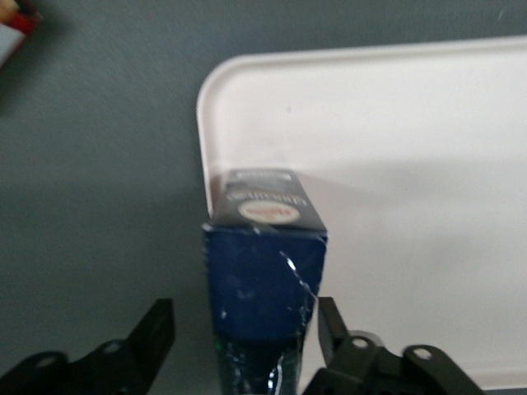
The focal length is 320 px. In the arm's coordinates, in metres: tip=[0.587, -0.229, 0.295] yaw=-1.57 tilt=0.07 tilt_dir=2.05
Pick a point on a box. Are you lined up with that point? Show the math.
Box: at (263, 247)
Spot straight below the gripper: (241, 304)
Error right in the picture ≈ 0.014 m
Error up in the picture ≈ 0.045 m
Picture right, in the arm's axes = (cos(yaw), sin(yaw)) = (cos(-1.57), sin(-1.57)) = (0.001, -1.000)
Picture up, in the arm's axes = (-sin(yaw), cos(yaw)) = (1.000, 0.001)
Move = error right × picture right + error up × picture up = 0.014 × (0.001, -1.000) + 0.045 × (1.000, 0.001) = (0.045, -0.014) m
New position = tip + move = (0.587, -0.229) + (0.045, -0.014) = (0.632, -0.243) m
Distance to move = √(0.045² + (-0.014)²) = 0.047 m
Lined up (within 0.02 m)? 0.047 ≥ 0.02, so no
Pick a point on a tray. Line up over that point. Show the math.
Tray: at (412, 165)
Spot straight below the gripper: (241, 304)
Error right in the picture ≈ 0.103 m
Error up in the picture ≈ 0.066 m
Picture right, in the arm's axes = (cos(yaw), sin(yaw)) = (cos(-1.57), sin(-1.57)) = (0.001, -1.000)
Picture up, in the arm's axes = (-sin(yaw), cos(yaw)) = (1.000, 0.001)
Move = error right × picture right + error up × picture up = 0.103 × (0.001, -1.000) + 0.066 × (1.000, 0.001) = (0.066, -0.103) m
New position = tip + move = (0.587, -0.229) + (0.066, -0.103) = (0.653, -0.332) m
Distance to move = √(0.066² + (-0.103)²) = 0.122 m
Already lined up (within 0.02 m)? 0.122 ≥ 0.02, so no
